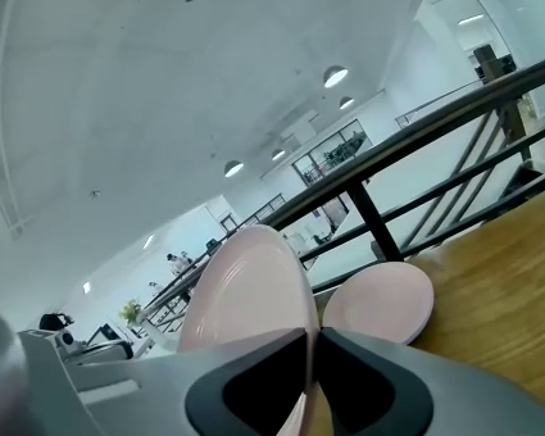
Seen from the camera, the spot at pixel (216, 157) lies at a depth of 5.36 m.
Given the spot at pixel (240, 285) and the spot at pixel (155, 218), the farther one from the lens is the spot at pixel (155, 218).
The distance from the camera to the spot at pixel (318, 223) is 7.26 m.
